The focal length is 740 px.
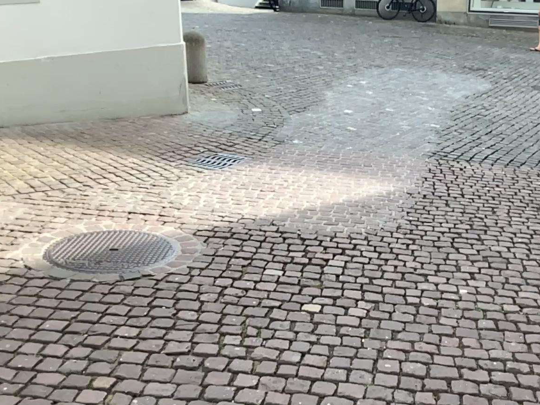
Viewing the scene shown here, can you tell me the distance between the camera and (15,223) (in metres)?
4.83

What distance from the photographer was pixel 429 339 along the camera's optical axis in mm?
3322

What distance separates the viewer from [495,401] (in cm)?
277

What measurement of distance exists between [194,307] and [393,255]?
1.42 m

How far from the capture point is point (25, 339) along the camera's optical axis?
323cm

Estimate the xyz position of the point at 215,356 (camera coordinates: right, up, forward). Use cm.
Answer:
(-23, -64, 311)

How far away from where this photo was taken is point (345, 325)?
345 centimetres

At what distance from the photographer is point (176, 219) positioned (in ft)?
16.5

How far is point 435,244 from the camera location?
4.68m

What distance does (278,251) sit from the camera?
176 inches

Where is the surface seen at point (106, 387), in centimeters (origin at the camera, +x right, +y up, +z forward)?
(-62, -70, 284)

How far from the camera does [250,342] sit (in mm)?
3247

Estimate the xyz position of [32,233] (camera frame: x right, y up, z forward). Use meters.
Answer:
(-1.44, -0.19, 4.63)
